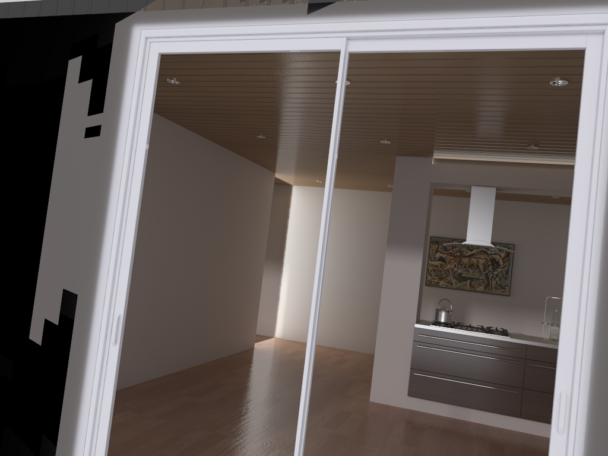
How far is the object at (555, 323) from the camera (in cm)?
547.3
